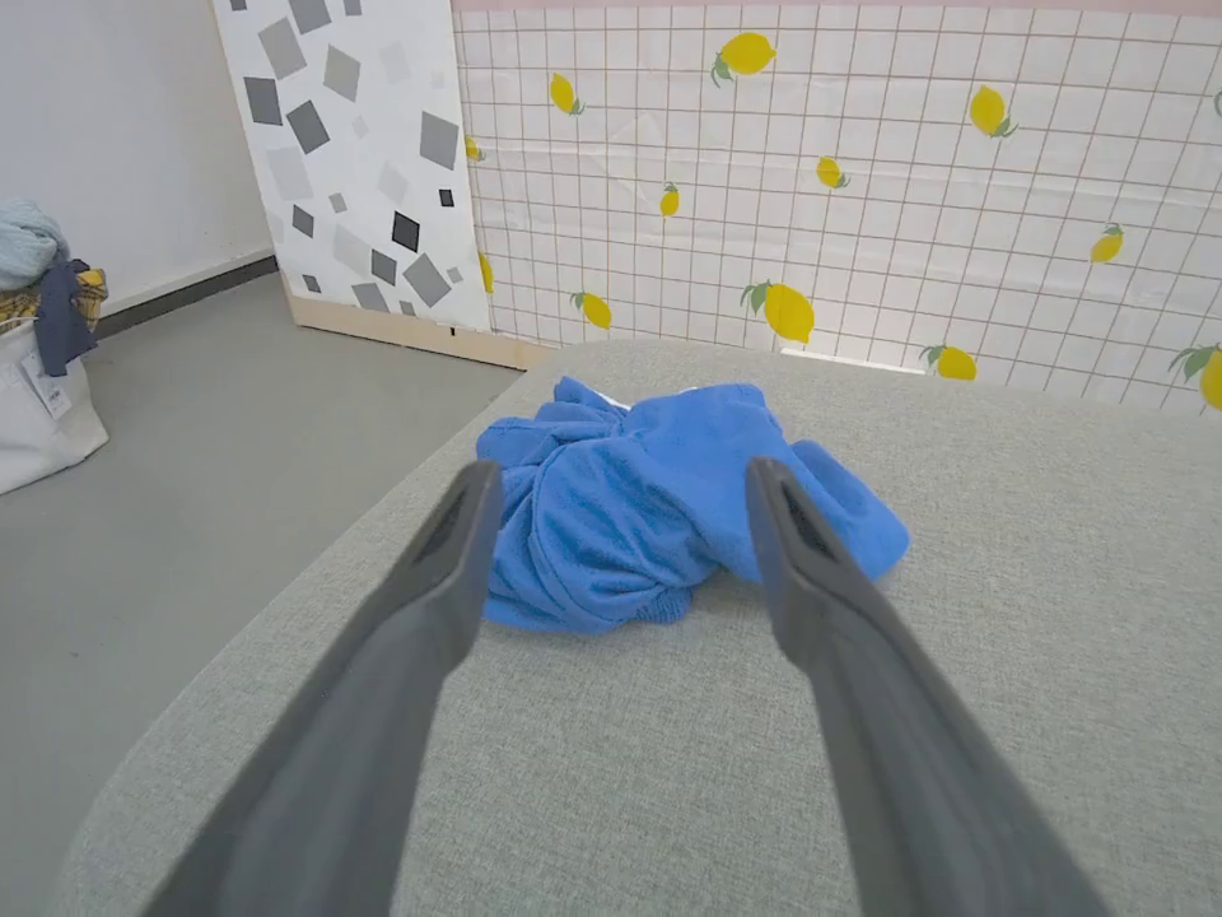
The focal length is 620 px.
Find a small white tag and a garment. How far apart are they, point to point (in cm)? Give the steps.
Small white tag: pixel (45, 383), depth ≈ 97.0 cm
Garment: pixel (628, 517), depth ≈ 25.0 cm
Offset in the image plane ≈ 89.9 cm
Depth offset = 97.0 − 25.0 = 72.0 cm
Straight-line distance = √(offset in the image plane² + depth offset²) = √(89.9² + 72.0²) = 115.2 cm
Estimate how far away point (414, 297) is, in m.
1.28
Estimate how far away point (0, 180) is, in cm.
119.9
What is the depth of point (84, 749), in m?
0.63
